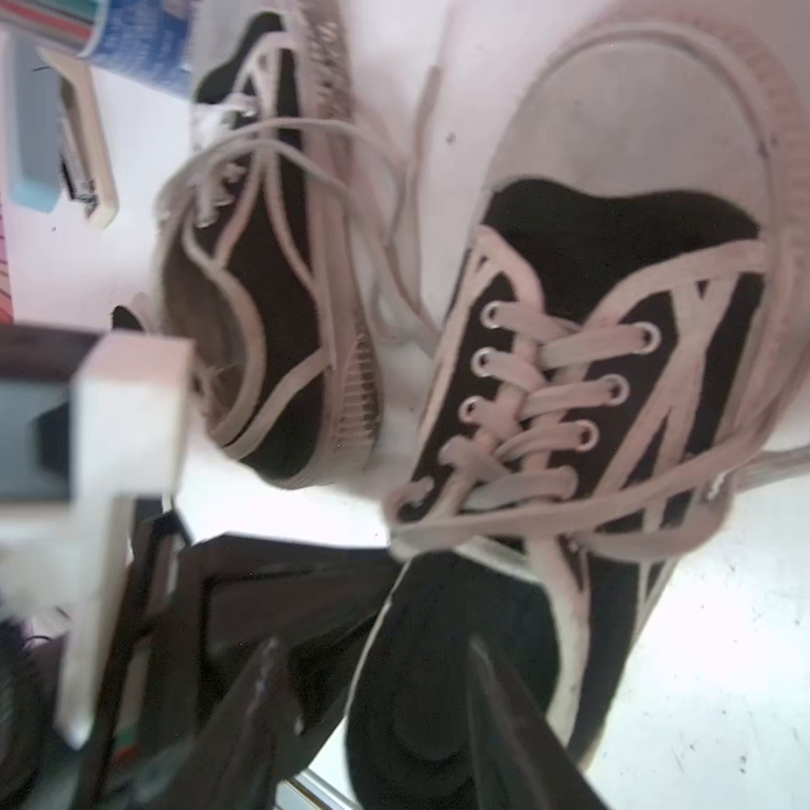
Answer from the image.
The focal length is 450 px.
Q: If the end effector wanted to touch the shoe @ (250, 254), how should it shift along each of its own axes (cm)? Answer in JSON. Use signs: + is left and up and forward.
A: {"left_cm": 5.8, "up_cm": 5.5, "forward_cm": 13.7}
